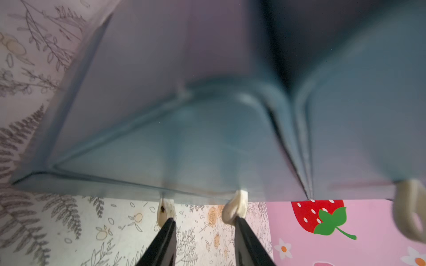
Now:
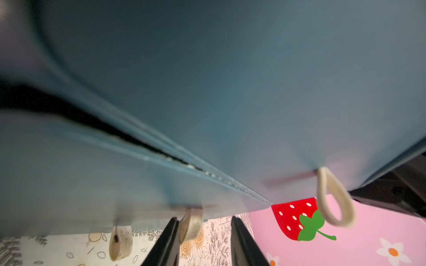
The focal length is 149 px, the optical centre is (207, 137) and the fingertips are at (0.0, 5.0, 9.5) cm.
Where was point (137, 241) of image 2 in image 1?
[179, 212]
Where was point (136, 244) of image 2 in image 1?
[179, 214]
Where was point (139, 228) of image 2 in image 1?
[181, 202]
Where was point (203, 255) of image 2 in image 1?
[225, 227]
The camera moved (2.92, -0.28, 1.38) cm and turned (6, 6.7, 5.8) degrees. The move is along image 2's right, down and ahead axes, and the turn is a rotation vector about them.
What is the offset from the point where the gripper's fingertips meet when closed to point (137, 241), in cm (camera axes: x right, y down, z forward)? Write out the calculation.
Same point in image 1: (179, 212)
Lens distortion: small
Without the rotation = (179, 212) rotated by (-6, -6.7, -5.8) degrees = (167, 239)
Shift in x = 167 - 137 = 30 px
Pixels from centre = 167 - 207 = -40 px
Depth = (focal length * move right - pixels from centre * move ahead) / shift = (149 * 2.92 - (-40) * 1.38) / 30 = (435.08 - (-55.2)) / 30 = 490.28 / 30 = 16.3 cm
Right of the camera: about -7.7 cm
Down from the camera: about 10.6 cm
Offset = (right, down, depth) - fingertips = (-7.7, 10.6, 16.3) - (0.0, 5.0, 9.5) = (-7.7, 5.6, 6.8) cm
Would the fingertips close on that exact spot? no
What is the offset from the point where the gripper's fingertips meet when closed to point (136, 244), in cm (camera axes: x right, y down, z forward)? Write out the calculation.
Same point in image 1: (179, 214)
Lens distortion: small
Without the rotation = (179, 214) rotated by (-6, -6.7, -5.8) degrees = (168, 241)
Shift in x = 168 - 136 = 32 px
Pixels from centre = 168 - 207 = -39 px
Depth = (focal length * move right - pixels from centre * move ahead) / shift = (149 * 2.92 - (-39) * 1.38) / 32 = (435.08 - (-53.82)) / 32 = 488.9 / 32 = 15.3 cm
Right of the camera: about -7.3 cm
Down from the camera: about 10.2 cm
Offset = (right, down, depth) - fingertips = (-7.3, 10.2, 15.3) - (0.0, 5.0, 9.5) = (-7.3, 5.2, 5.8) cm
Would the fingertips close on that exact spot? no
